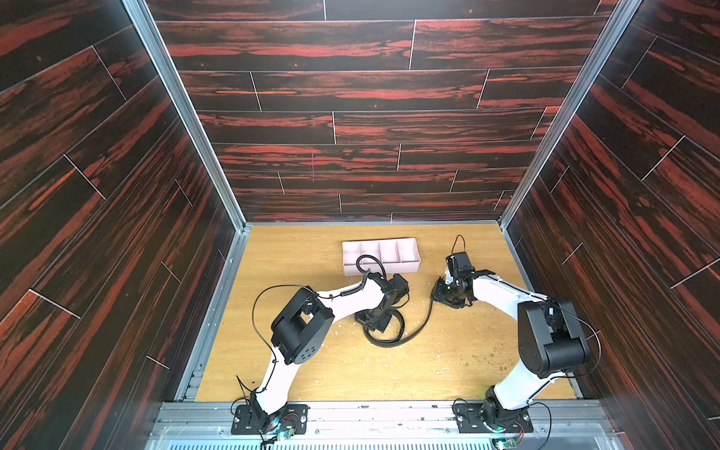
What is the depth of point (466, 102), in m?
0.85
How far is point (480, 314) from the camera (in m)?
0.95
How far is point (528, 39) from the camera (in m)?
0.72
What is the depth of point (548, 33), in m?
0.71
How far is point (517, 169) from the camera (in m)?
1.05
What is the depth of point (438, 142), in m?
0.95
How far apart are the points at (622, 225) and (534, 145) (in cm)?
41.5
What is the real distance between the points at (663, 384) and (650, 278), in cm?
23.5
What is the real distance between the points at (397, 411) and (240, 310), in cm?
61.3
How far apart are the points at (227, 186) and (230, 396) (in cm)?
75.6
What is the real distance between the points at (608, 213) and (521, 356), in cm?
51.1
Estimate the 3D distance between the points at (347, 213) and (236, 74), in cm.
62.7
